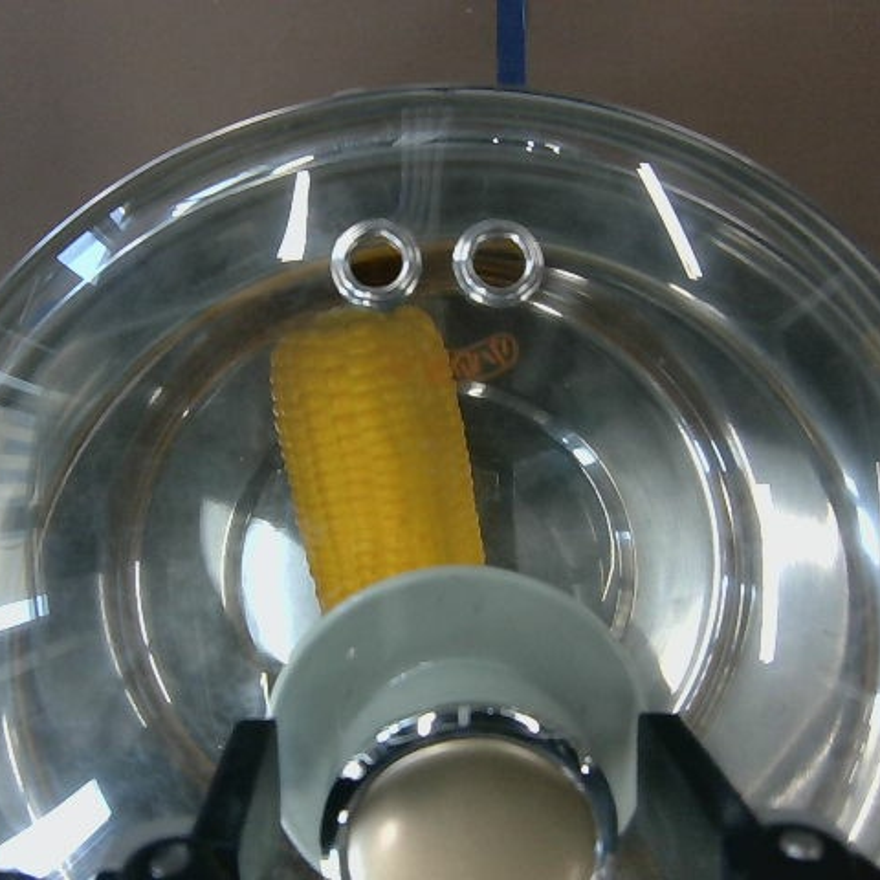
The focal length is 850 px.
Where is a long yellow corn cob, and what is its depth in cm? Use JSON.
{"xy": [363, 389], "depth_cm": 21.9}
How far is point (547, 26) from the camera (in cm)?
29.4
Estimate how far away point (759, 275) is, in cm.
19.2
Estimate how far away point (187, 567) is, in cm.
25.4
